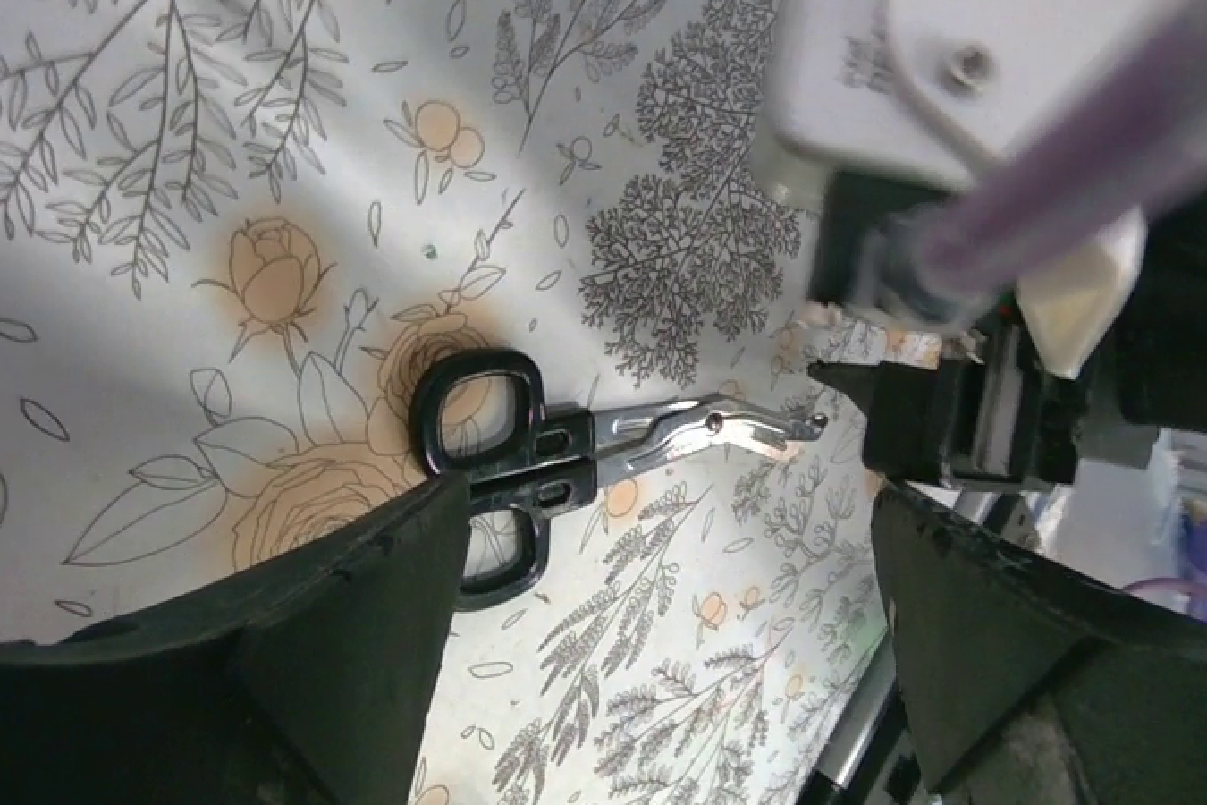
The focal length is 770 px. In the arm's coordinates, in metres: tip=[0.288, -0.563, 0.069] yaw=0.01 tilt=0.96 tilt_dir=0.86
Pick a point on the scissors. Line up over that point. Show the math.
Scissors: pixel (573, 451)
Spot straight below the gripper: (528, 437)
Gap right in the image ~ 0.013 m
Gap up in the image ~ -0.006 m
Image right, in the arm's axes = (cos(yaw), sin(yaw)) = (cos(0.01), sin(0.01)) = (1.000, 0.010)
Image up, in the arm's axes = (-sin(yaw), cos(yaw)) = (-0.010, 1.000)
Move = gap right * image right + gap up * image up = 0.013 * (1.000, 0.010) + (-0.006) * (-0.010, 1.000) = (0.013, -0.006) m
New position = tip + move = (0.288, -0.563) + (0.013, -0.006) = (0.301, -0.569) m
Length of the move = sqrt(0.013**2 + (-0.006)**2) = 0.014 m
Lined up before the move (within 0.02 m)? 0.014 < 0.02, so yes
